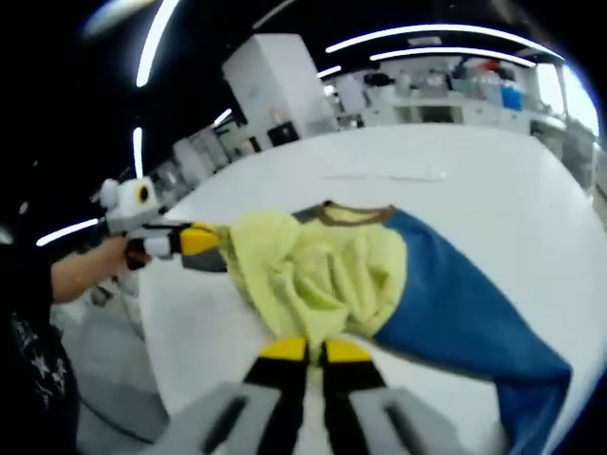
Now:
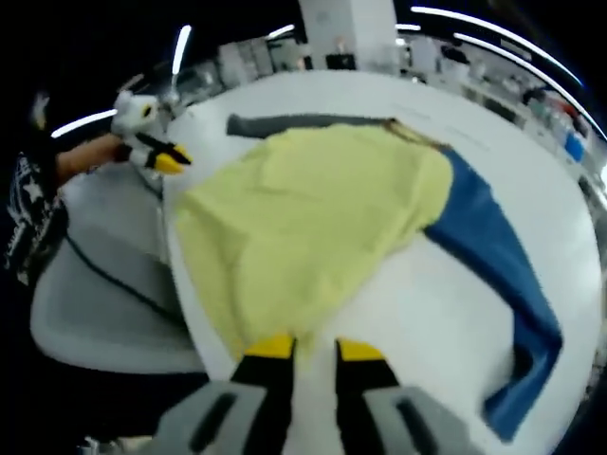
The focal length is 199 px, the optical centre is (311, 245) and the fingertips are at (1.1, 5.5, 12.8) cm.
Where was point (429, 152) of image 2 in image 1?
[371, 229]
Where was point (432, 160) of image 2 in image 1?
[377, 238]
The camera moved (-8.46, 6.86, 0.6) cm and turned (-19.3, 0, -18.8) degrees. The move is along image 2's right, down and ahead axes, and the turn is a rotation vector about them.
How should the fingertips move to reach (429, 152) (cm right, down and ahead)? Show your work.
In image 1: (371, 229)
Lens distortion: too large to triangulate
Estimated depth: about 22.8 cm
Right of the camera: about 16.9 cm
Down from the camera: about -13.5 cm
Offset = (right, down, depth) - fingertips = (16.9, -13.5, 22.8) - (1.1, 5.5, 12.8) = (15.8, -19.0, 10.0) cm
Would closing now pinch that exact spot? no
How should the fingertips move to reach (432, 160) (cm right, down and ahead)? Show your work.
In image 1: (377, 238)
Lens distortion: too large to triangulate
Estimated depth: about 21.5 cm
Right of the camera: about 16.2 cm
Down from the camera: about -11.4 cm
Offset = (right, down, depth) - fingertips = (16.2, -11.4, 21.5) - (1.1, 5.5, 12.8) = (15.1, -16.9, 8.7) cm
Would closing now pinch that exact spot? no
